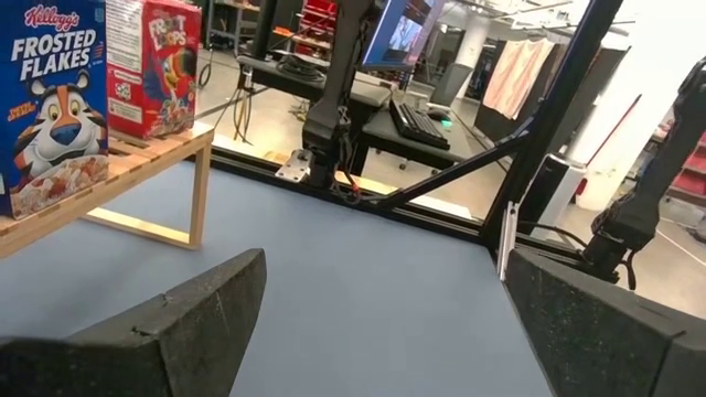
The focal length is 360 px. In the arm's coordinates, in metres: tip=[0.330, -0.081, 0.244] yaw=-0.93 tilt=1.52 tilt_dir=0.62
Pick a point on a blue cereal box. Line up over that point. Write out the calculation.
Blue cereal box: at (52, 44)
Going straight down, the gripper lands: below the image
Offset right in the image ≈ -0.181 m
Offset up in the image ≈ 0.112 m
Image right, in the arm's axes = (cos(yaw), sin(yaw)) = (cos(-0.93), sin(-0.93)) = (0.598, -0.802)
Image up, in the arm's axes = (-sin(yaw), cos(yaw)) = (0.802, 0.598)
Move = offset right · image right + offset up · image up = -0.181 · (0.598, -0.802) + 0.112 · (0.802, 0.598) = (-0.018, 0.212) m
Target = tip + move = (0.330, -0.081) + (-0.018, 0.212) = (0.312, 0.131) m
Distance to move = √((-0.018)² + 0.212²) = 0.213 m
Lined up before the move (within 0.02 m)? 0.213 ≥ 0.02, so no
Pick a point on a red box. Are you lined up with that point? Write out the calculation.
Red box: at (152, 25)
Going straight down, the gripper lands: below the image
Offset right in the image ≈ -0.199 m
Offset up in the image ≈ 0.245 m
Image right, in the arm's axes = (cos(yaw), sin(yaw)) = (cos(-0.93), sin(-0.93)) = (0.598, -0.802)
Image up, in the arm's axes = (-sin(yaw), cos(yaw)) = (0.802, 0.598)
Move = offset right · image right + offset up · image up = -0.199 · (0.598, -0.802) + 0.245 · (0.802, 0.598) = (0.077, 0.306) m
Target = tip + move = (0.330, -0.081) + (0.077, 0.306) = (0.407, 0.225) m
Distance to move = √(0.077² + 0.306²) = 0.316 m
Lined up (within 0.02 m)? 0.316 ≥ 0.02, so no
